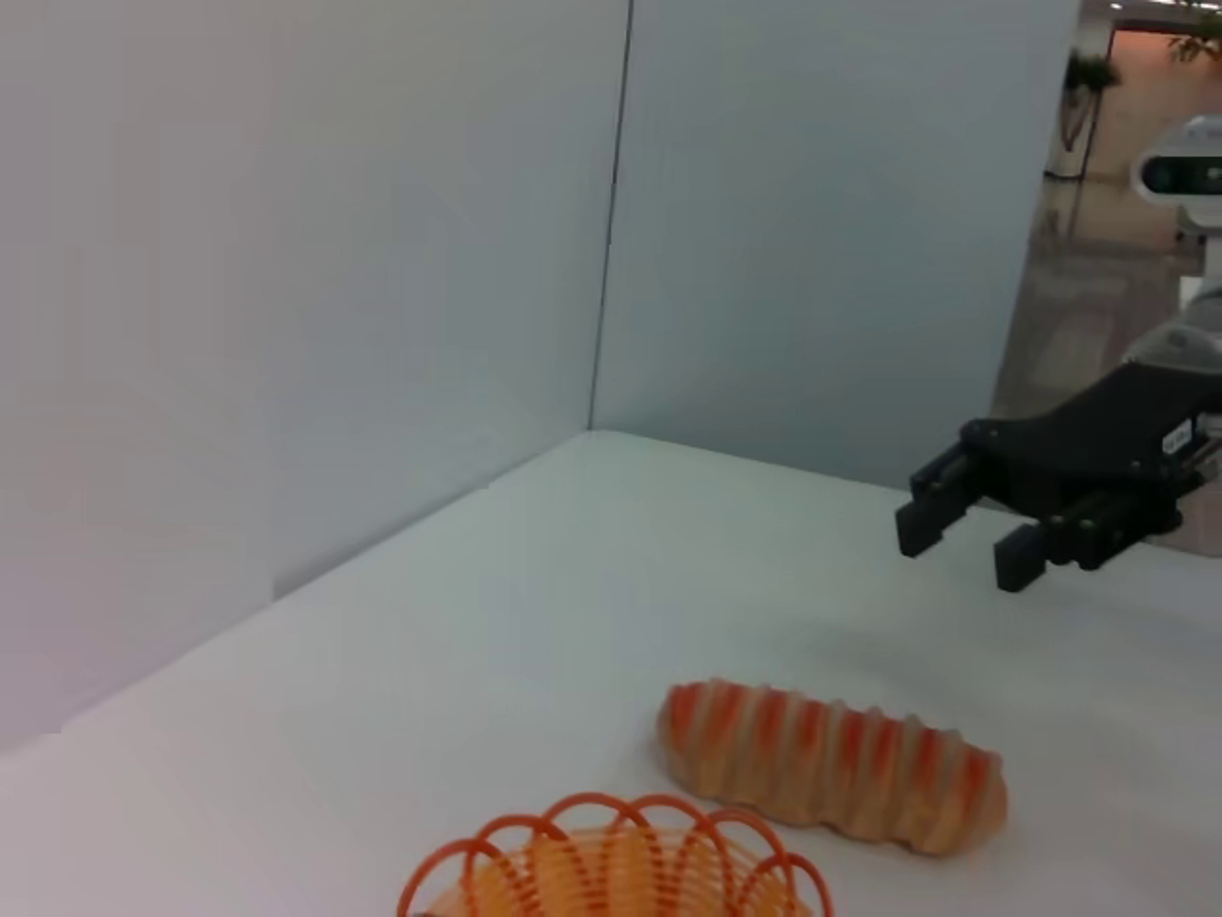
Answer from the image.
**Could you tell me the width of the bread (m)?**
0.047 m

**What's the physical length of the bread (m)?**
0.139 m

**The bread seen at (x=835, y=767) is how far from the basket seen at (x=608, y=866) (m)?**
0.113 m

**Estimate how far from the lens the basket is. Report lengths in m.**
0.385 m

